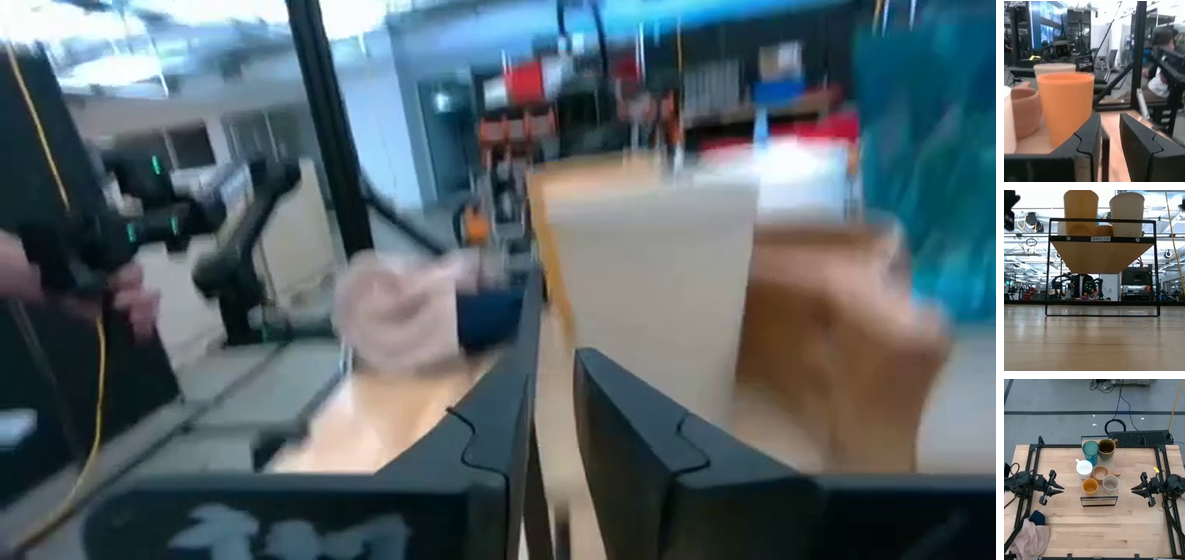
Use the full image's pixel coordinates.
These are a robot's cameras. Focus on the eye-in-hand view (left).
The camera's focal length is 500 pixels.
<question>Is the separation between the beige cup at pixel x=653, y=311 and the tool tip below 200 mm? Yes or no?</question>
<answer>Yes</answer>
